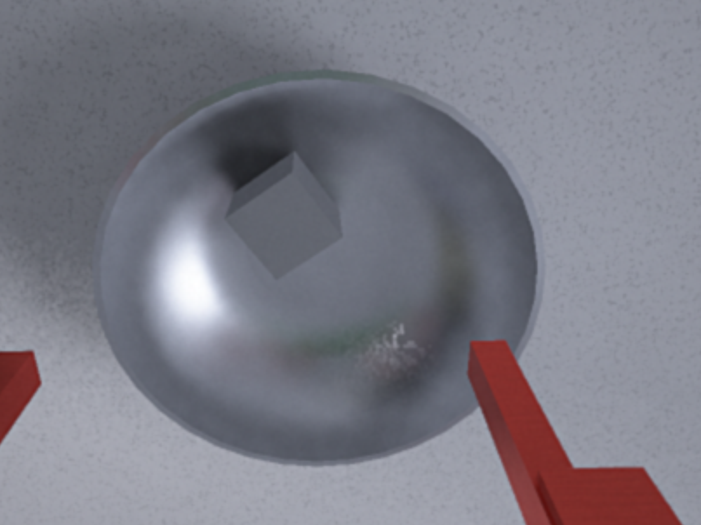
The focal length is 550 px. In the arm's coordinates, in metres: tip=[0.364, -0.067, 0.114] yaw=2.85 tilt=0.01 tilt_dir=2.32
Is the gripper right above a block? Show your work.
Block: pixel (284, 216)
Where the gripper would land: (274, 228)
Offset right in the picture ≈ 0.005 m
Offset up in the picture ≈ 0.005 m
Picture right, in the arm's axes = (cos(yaw), sin(yaw)) = (cos(2.85), sin(2.85)) = (-0.958, 0.287)
Picture up, in the arm's axes = (-sin(yaw), cos(yaw)) = (-0.287, -0.958)
Move = offset right × picture right + offset up × picture up = 0.005 × (-0.958, 0.287) + 0.005 × (-0.287, -0.958) = (-0.006, -0.003) m
Target = tip + move = (0.364, -0.067) + (-0.006, -0.003) = (0.358, -0.070) m
Distance to move = √((-0.006)² + (-0.003)²) = 0.007 m
Lined up (within 0.02 m)? 0.007 < 0.02, so yes
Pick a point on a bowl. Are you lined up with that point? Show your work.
Bowl: pixel (340, 315)
Where the gripper would land: (274, 228)
Offset right in the picture ≈ 0.027 m
Offset up in the picture ≈ -0.060 m
Picture right, in the arm's axes = (cos(yaw), sin(yaw)) = (cos(2.85), sin(2.85)) = (-0.958, 0.287)
Picture up, in the arm's axes = (-sin(yaw), cos(yaw)) = (-0.287, -0.958)
Move = offset right × picture right + offset up × picture up = 0.027 × (-0.958, 0.287) + (-0.060) × (-0.287, -0.958) = (-0.009, 0.065) m
Target = tip + move = (0.364, -0.067) + (-0.009, 0.065) = (0.355, -0.002) m
Distance to move = √((-0.009)² + 0.065²) = 0.066 m
Lined up (within 0.02 m)? 0.066 ≥ 0.02, so no
